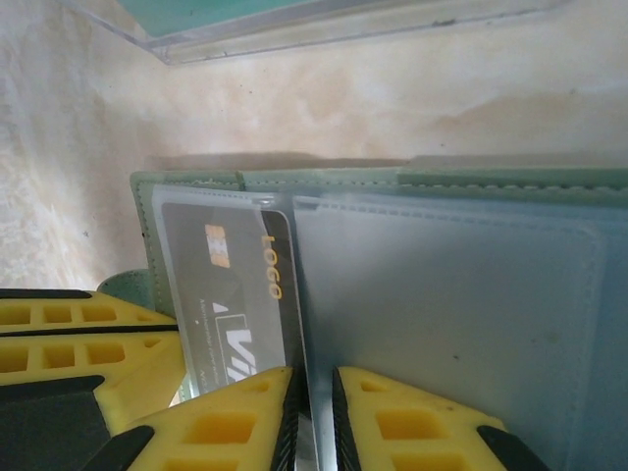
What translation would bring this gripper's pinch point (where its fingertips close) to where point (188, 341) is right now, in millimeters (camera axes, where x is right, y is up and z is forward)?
(-41, 2, 31)

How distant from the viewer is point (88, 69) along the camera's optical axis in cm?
15.1

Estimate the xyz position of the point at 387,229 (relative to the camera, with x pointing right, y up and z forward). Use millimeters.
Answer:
(14, 2, 73)

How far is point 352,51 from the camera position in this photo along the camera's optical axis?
7.6 cm

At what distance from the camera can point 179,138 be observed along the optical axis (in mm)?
122

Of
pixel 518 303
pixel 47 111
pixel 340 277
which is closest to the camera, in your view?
pixel 518 303

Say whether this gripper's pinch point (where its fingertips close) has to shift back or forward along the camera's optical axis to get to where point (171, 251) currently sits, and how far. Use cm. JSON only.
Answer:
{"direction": "forward", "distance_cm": 2.7}

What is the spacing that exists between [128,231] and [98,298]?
35 millimetres

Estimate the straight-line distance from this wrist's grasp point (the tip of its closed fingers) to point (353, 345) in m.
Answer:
0.017

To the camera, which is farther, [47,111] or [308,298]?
[47,111]

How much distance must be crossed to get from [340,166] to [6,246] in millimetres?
354

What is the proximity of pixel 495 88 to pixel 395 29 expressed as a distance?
0.021 m

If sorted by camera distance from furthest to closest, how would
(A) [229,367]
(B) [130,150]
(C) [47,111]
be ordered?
(C) [47,111] > (B) [130,150] > (A) [229,367]

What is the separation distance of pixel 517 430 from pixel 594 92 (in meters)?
0.055

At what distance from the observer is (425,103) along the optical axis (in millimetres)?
69

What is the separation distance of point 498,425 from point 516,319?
0.019m

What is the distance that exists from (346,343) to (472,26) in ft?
0.211

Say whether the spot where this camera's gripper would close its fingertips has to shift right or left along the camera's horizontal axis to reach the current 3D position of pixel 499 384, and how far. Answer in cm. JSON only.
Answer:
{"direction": "right", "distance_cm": 3.1}

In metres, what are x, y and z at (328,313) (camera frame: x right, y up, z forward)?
(0.003, -0.016, 0.086)

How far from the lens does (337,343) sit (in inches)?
3.39

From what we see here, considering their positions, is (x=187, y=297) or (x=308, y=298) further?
(x=187, y=297)

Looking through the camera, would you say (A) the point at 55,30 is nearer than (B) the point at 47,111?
Yes

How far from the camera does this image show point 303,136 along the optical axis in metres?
0.089

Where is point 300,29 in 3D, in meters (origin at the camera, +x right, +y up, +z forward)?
(-0.003, 0.044, 0.081)

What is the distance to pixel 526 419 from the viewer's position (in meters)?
0.064

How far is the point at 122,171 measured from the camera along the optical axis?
0.153 m

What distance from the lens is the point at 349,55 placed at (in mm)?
77
